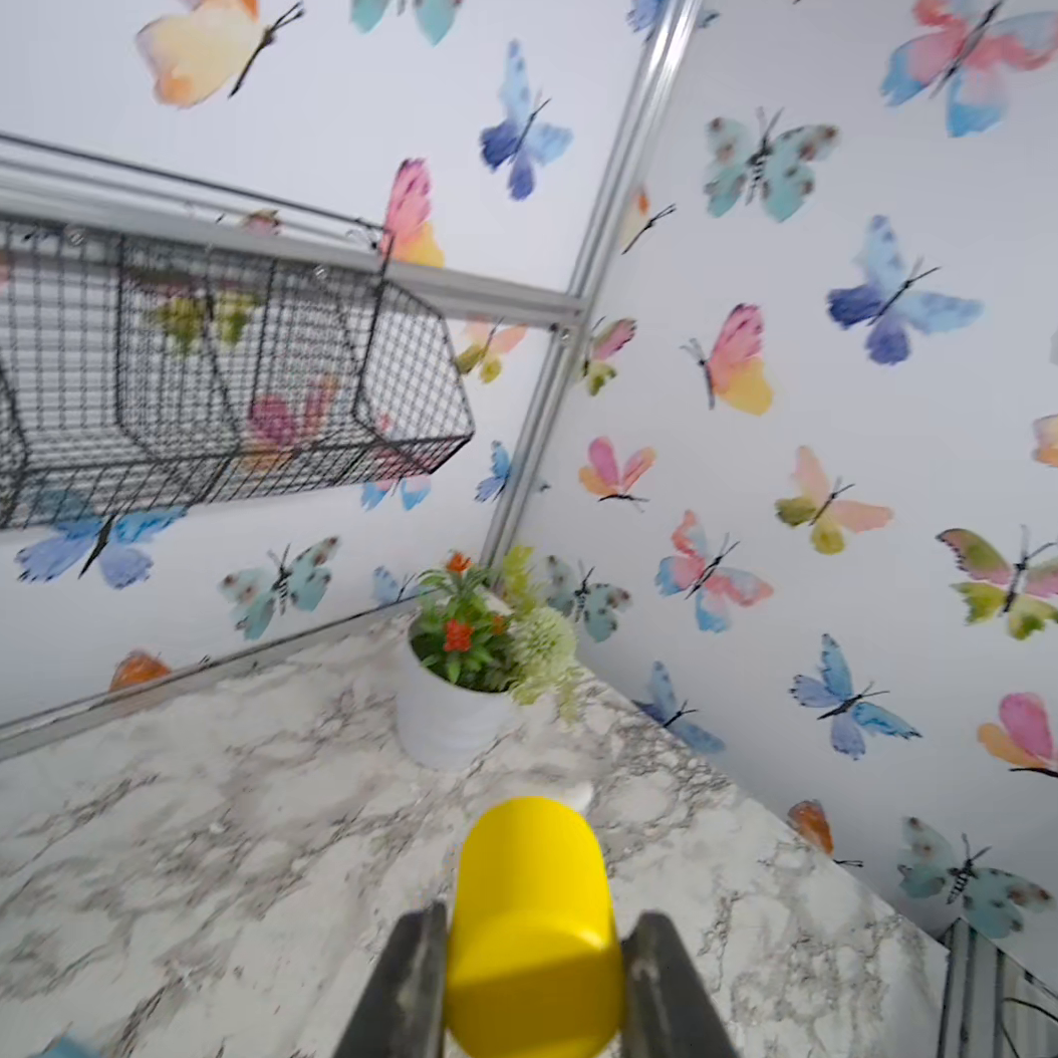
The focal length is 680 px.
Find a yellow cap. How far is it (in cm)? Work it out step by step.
Pixel: (534, 971)
Opposite edges: (449, 939), (617, 939)
Size in the image = 617 - 449 = 168 px
Actual size ≈ 2.1 cm
Depth = focal length · actual size / size in the image = 680 · 2.1 / 168 = 8.5 cm
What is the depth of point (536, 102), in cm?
69.4
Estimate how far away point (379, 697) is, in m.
0.743
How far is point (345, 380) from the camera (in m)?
0.663
